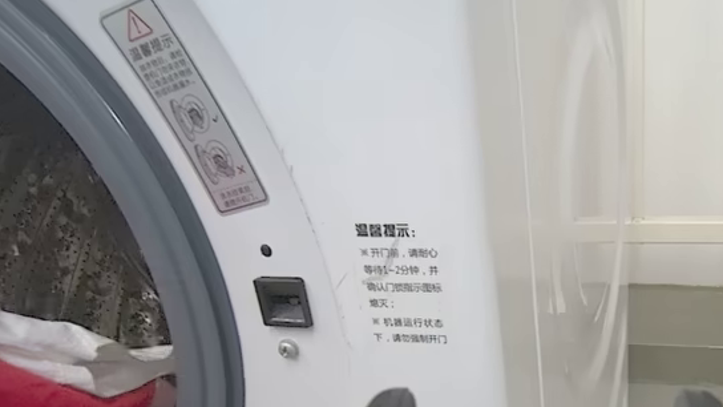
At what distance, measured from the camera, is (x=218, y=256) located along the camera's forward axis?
28.8 centimetres

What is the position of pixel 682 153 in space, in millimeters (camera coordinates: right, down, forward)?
(494, -85, 961)

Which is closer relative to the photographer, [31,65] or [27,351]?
[31,65]

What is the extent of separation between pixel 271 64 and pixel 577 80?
0.171 m

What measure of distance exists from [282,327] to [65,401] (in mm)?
139

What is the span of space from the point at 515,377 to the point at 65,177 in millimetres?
576

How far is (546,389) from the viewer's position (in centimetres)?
26.7

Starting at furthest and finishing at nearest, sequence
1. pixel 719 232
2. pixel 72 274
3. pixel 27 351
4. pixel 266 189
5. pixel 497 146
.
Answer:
1. pixel 719 232
2. pixel 72 274
3. pixel 27 351
4. pixel 266 189
5. pixel 497 146

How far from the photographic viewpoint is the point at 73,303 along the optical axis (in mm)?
660

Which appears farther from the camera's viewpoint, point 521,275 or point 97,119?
point 97,119

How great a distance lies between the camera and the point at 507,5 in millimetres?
220

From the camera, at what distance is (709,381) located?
2.882ft

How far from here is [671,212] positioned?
991 mm

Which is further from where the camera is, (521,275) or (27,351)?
(27,351)

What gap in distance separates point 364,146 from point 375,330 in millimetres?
67

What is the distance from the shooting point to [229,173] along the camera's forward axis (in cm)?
27.2

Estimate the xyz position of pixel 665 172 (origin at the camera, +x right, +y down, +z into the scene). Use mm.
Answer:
(476, -57, 981)

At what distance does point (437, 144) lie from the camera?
0.692 feet

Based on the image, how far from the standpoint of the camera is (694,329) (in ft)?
3.066

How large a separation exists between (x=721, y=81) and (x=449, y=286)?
2.870 feet

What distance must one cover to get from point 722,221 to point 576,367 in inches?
29.32

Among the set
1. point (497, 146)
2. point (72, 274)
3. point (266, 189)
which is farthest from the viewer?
point (72, 274)

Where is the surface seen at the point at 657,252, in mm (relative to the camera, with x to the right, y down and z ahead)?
(492, 75, 1031)
